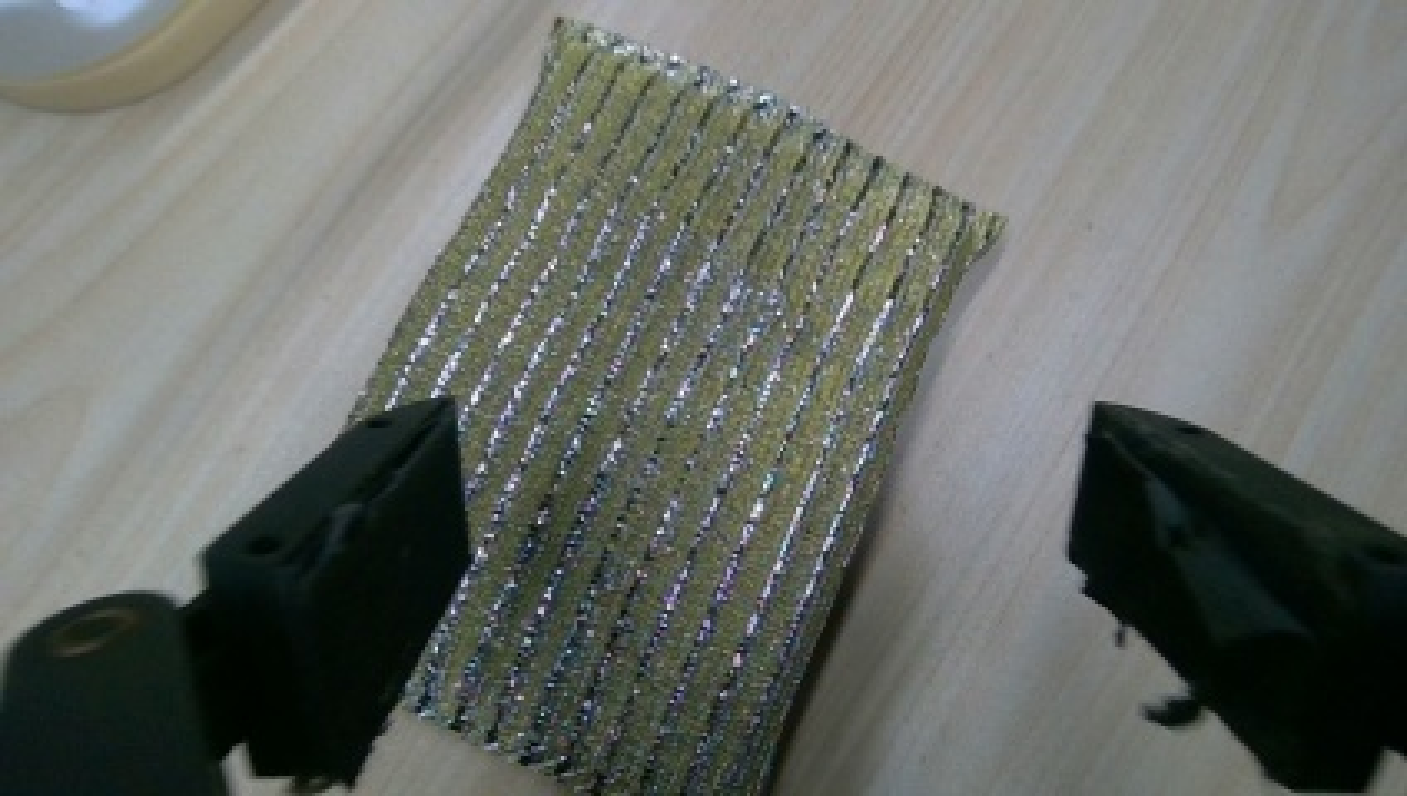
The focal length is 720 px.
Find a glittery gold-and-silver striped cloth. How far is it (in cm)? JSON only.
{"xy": [671, 320], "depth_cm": 13.6}
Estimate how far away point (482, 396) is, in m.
0.132
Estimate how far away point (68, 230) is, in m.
0.141
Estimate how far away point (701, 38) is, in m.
0.150
